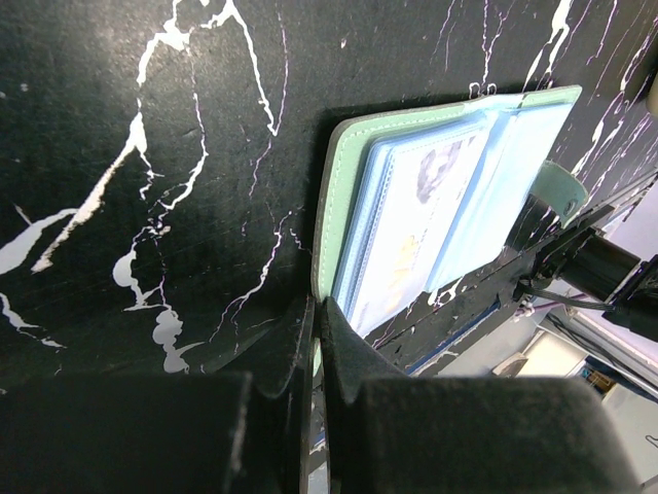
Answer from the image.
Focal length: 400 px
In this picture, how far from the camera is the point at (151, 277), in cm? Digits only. 9.7
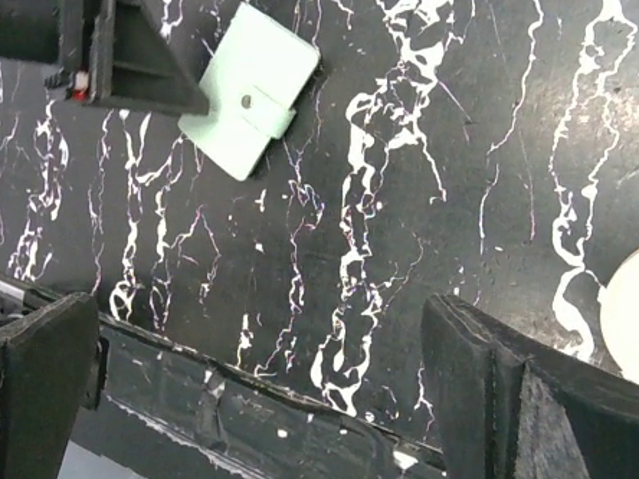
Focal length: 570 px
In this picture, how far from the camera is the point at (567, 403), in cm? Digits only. 7.7
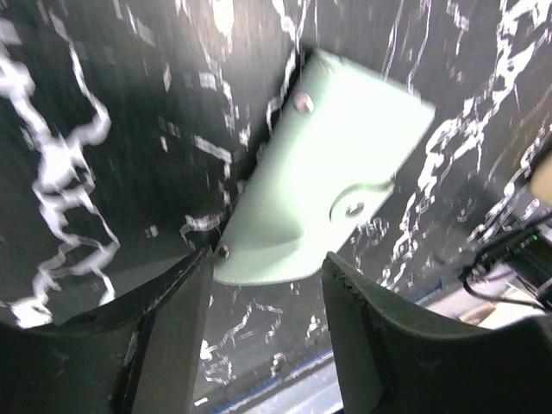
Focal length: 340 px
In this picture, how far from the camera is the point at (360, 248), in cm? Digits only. 24.0
